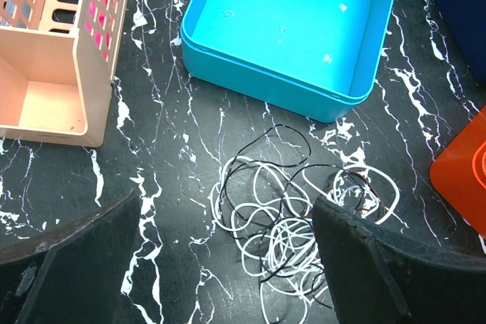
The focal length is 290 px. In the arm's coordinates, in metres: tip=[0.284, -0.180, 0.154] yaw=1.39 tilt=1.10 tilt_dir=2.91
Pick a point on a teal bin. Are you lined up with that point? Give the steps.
Teal bin: at (287, 50)
Going straight down, the gripper lands at: (210, 213)
Error right in the image ≈ 0.083 m
Error up in the image ≈ 0.179 m
Image right, in the arm's axes = (cos(yaw), sin(yaw)) = (cos(1.39), sin(1.39)) = (0.180, 0.984)
Image up, in the arm's axes = (-sin(yaw), cos(yaw)) = (-0.984, 0.180)
Move = error right * image right + error up * image up = 0.083 * (0.180, 0.984) + 0.179 * (-0.984, 0.180) = (-0.161, 0.114) m
Target = tip + move = (0.284, -0.180) + (-0.161, 0.114) = (0.123, -0.066) m
Distance to move = sqrt((-0.161)^2 + 0.114^2) = 0.197 m
Lined up (within 0.02 m)? 0.197 >= 0.02, so no
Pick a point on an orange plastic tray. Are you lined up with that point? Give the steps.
Orange plastic tray: at (465, 171)
Going straight down, the gripper lands at: (210, 213)
Error right in the image ≈ 0.236 m
Error up in the image ≈ 0.037 m
Image right, in the arm's axes = (cos(yaw), sin(yaw)) = (cos(1.39), sin(1.39)) = (0.180, 0.984)
Image up, in the arm's axes = (-sin(yaw), cos(yaw)) = (-0.984, 0.180)
Move = error right * image right + error up * image up = 0.236 * (0.180, 0.984) + 0.037 * (-0.984, 0.180) = (0.006, 0.239) m
Target = tip + move = (0.284, -0.180) + (0.006, 0.239) = (0.290, 0.059) m
Distance to move = sqrt(0.006^2 + 0.239^2) = 0.239 m
Lined up (within 0.02 m)? 0.239 >= 0.02, so no
